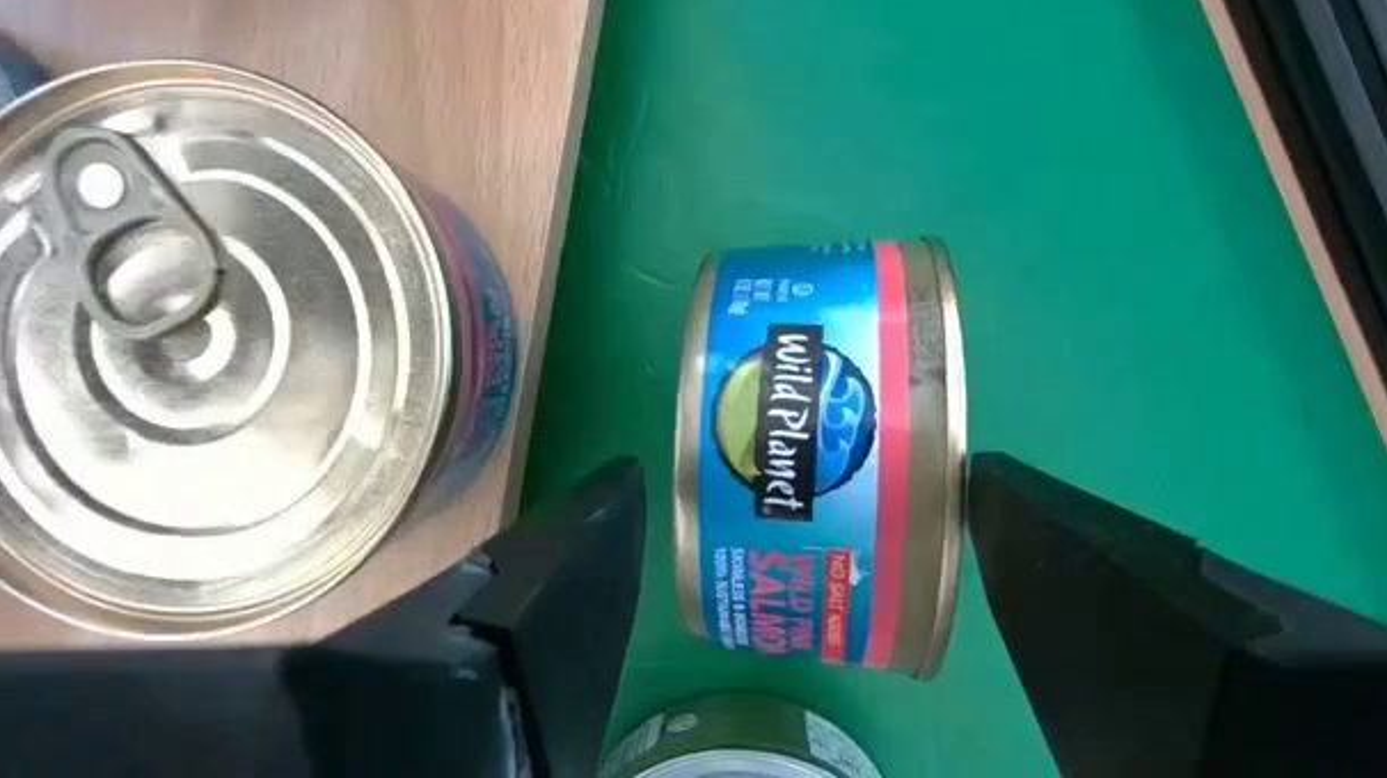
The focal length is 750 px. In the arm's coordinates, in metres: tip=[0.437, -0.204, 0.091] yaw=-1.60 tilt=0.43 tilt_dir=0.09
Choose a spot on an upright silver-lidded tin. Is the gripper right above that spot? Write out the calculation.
Upright silver-lidded tin: at (204, 367)
Where the gripper would land: (801, 495)
Error right in the picture ~ -0.087 m
Error up in the picture ~ 0.018 m
Picture right, in the arm's axes = (cos(yaw), sin(yaw)) = (cos(-1.60), sin(-1.60)) = (-0.029, -1.000)
Picture up, in the arm's axes = (-sin(yaw), cos(yaw)) = (1.000, -0.029)
Move = error right * picture right + error up * picture up = -0.087 * (-0.029, -1.000) + 0.018 * (1.000, -0.029) = (0.021, 0.086) m
Target = tip + move = (0.437, -0.204) + (0.021, 0.086) = (0.458, -0.118) m
Distance to move = sqrt(0.021**2 + 0.086**2) = 0.089 m
Lined up (within 0.02 m)? 0.089 >= 0.02, so no
